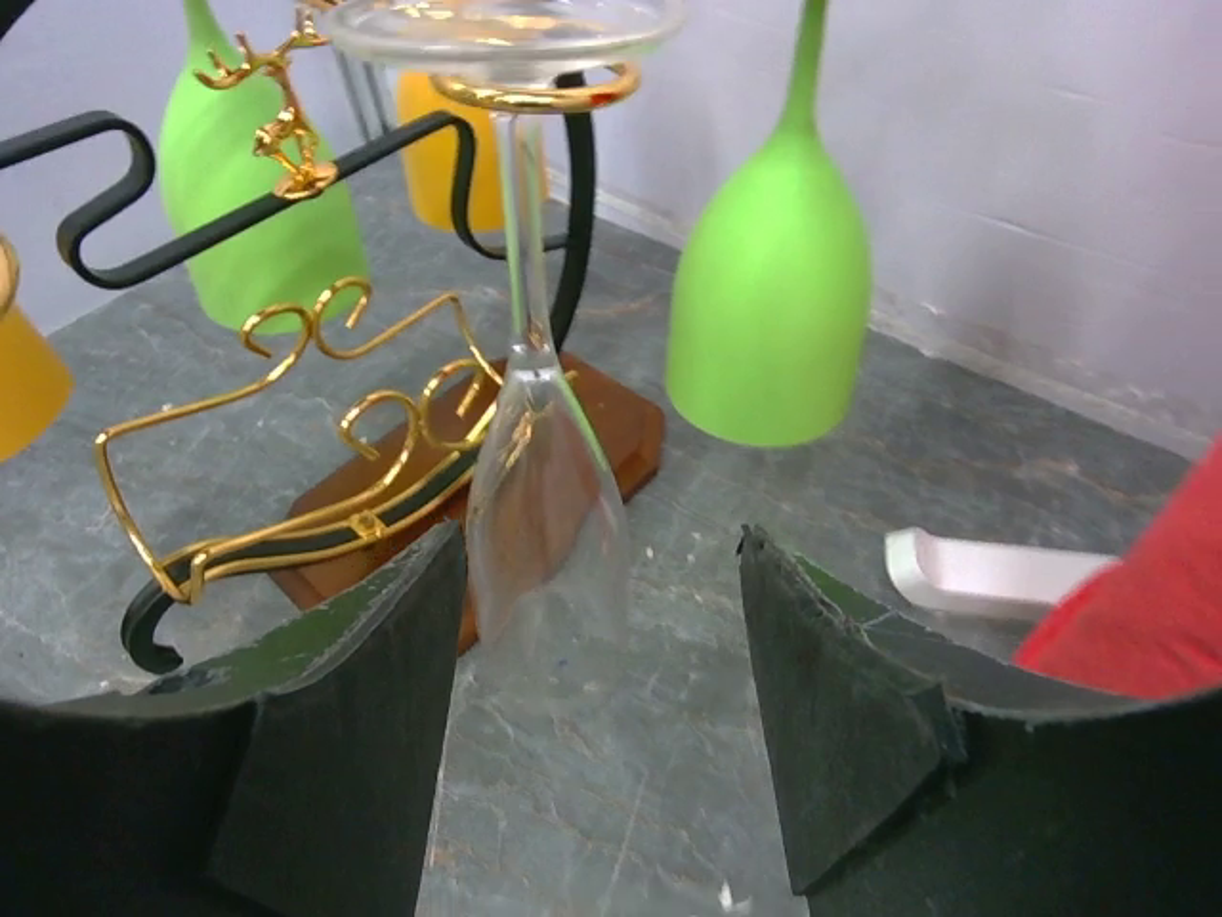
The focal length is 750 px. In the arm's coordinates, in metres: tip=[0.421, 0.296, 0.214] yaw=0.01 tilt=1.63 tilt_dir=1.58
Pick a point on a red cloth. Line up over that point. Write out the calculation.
Red cloth: pixel (1138, 631)
Spot straight below the gripper: (624, 841)
Gap right in the image ≈ 0.155 m
Gap up in the image ≈ 0.020 m
Image right, in the arm's axes = (cos(yaw), sin(yaw)) = (cos(0.01), sin(0.01)) = (1.000, 0.010)
Image up, in the arm's axes = (-sin(yaw), cos(yaw)) = (-0.010, 1.000)
Move = gap right * image right + gap up * image up = 0.155 * (1.000, 0.010) + 0.020 * (-0.010, 1.000) = (0.155, 0.022) m
Target = tip + move = (0.421, 0.296) + (0.155, 0.022) = (0.576, 0.318) m
Length of the move = sqrt(0.155^2 + 0.022^2) = 0.157 m
Already lined up (within 0.02 m)? 0.157 >= 0.02, so no
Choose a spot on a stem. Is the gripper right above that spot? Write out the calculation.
Stem: pixel (520, 134)
Spot straight below the gripper: (624, 841)
Gap right in the image ≈ -0.014 m
Gap up in the image ≈ 0.068 m
Image right, in the arm's axes = (cos(yaw), sin(yaw)) = (cos(0.01), sin(0.01)) = (1.000, 0.010)
Image up, in the arm's axes = (-sin(yaw), cos(yaw)) = (-0.010, 1.000)
Move = gap right * image right + gap up * image up = -0.014 * (1.000, 0.010) + 0.068 * (-0.010, 1.000) = (-0.015, 0.068) m
Target = tip + move = (0.421, 0.296) + (-0.015, 0.068) = (0.406, 0.364) m
Length of the move = sqrt((-0.015)^2 + 0.068^2) = 0.070 m
Lined up (within 0.02 m)? 0.070 >= 0.02, so no
